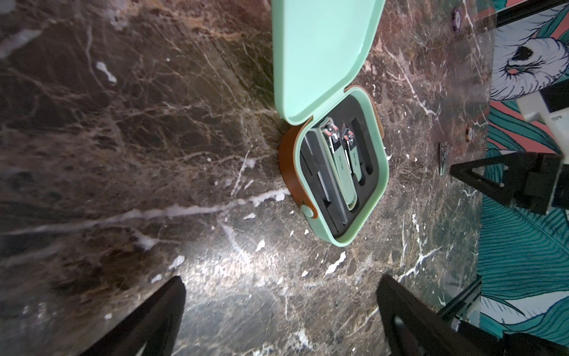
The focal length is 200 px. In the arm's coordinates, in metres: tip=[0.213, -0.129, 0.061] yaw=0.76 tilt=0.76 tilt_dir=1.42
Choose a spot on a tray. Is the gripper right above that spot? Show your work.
Tray: pixel (311, 172)
Going straight down, the gripper lands at: (236, 251)
Error right in the image ≈ 0.052 m
Error up in the image ≈ 0.049 m
Image right, in the arm's axes = (cos(yaw), sin(yaw)) = (cos(0.76), sin(0.76)) = (0.725, 0.689)
Image up, in the arm's axes = (-sin(yaw), cos(yaw)) = (-0.689, 0.725)
Move = error right * image right + error up * image up = 0.052 * (0.725, 0.689) + 0.049 * (-0.689, 0.725) = (0.004, 0.071) m
New position = tip + move = (0.213, -0.129) + (0.004, 0.071) = (0.217, -0.058) m
Length of the move = sqrt(0.004^2 + 0.071^2) = 0.071 m
Lined up (within 0.02 m)? 0.071 >= 0.02, so no
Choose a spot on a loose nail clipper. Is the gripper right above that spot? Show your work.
Loose nail clipper: pixel (443, 159)
Going straight down, the gripper lands at: (236, 251)
Error right in the image ≈ 0.397 m
Error up in the image ≈ 0.065 m
Image right, in the arm's axes = (cos(yaw), sin(yaw)) = (cos(0.76), sin(0.76)) = (0.725, 0.689)
Image up, in the arm's axes = (-sin(yaw), cos(yaw)) = (-0.689, 0.725)
Move = error right * image right + error up * image up = 0.397 * (0.725, 0.689) + 0.065 * (-0.689, 0.725) = (0.243, 0.321) m
New position = tip + move = (0.213, -0.129) + (0.243, 0.321) = (0.456, 0.192) m
Length of the move = sqrt(0.243^2 + 0.321^2) = 0.403 m
Lined up (within 0.02 m)? 0.403 >= 0.02, so no
